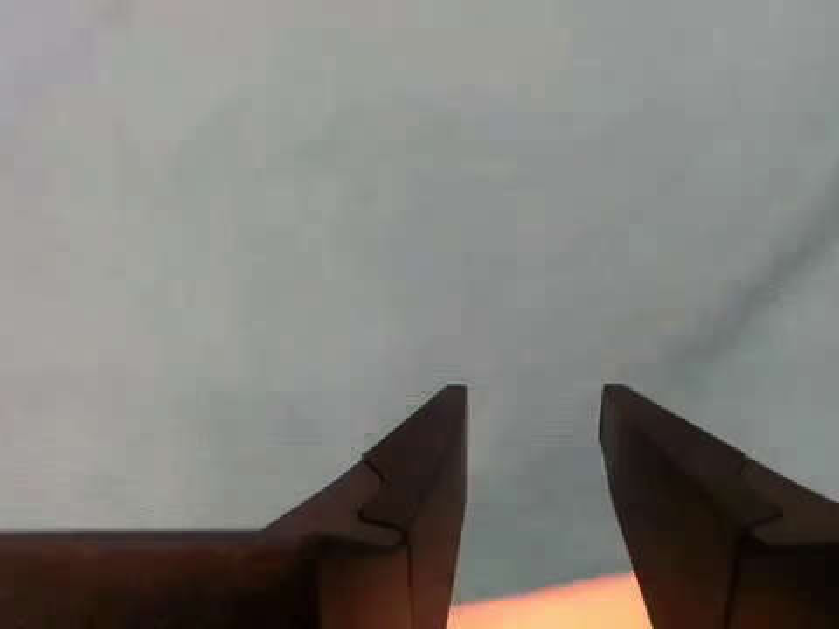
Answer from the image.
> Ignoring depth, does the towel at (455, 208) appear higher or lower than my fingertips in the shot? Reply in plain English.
In the shot, the towel at (455, 208) appears higher than the fingertips.
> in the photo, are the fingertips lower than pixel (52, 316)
Yes.
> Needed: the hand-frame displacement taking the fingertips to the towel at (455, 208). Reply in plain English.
Move the gripper 20 mm left, 27 mm up and 70 mm forward.
